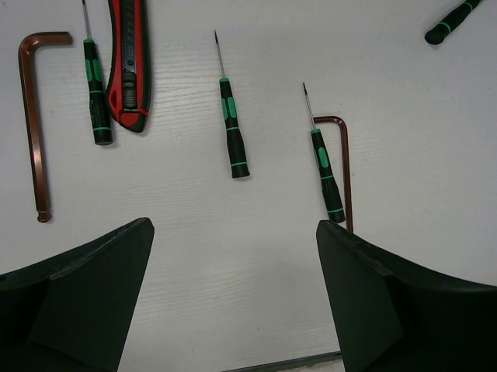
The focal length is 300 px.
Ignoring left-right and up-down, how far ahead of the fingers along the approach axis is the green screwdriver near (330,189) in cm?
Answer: 11.4 centimeters
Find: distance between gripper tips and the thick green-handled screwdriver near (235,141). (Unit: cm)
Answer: 15.7 centimeters
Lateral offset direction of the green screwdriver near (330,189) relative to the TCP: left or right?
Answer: Right
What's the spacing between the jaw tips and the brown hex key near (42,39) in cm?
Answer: 27.1 centimeters
